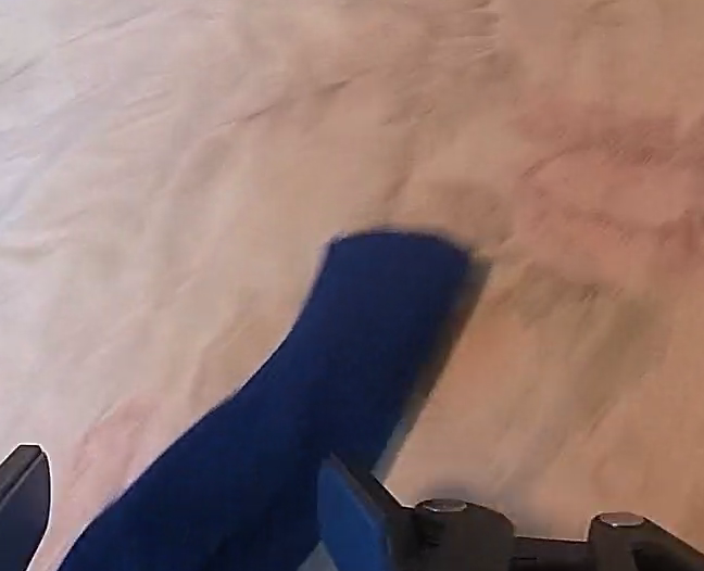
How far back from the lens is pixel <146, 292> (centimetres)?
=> Estimated at 21.0 centimetres.
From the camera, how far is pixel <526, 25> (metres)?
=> Roughly 0.206 metres from the viewpoint.
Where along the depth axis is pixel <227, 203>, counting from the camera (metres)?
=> About 0.215 metres.
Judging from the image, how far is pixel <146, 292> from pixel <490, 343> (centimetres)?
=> My estimate is 9.6 centimetres.
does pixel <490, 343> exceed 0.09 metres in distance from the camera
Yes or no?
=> Yes
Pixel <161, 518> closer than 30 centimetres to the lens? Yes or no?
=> Yes
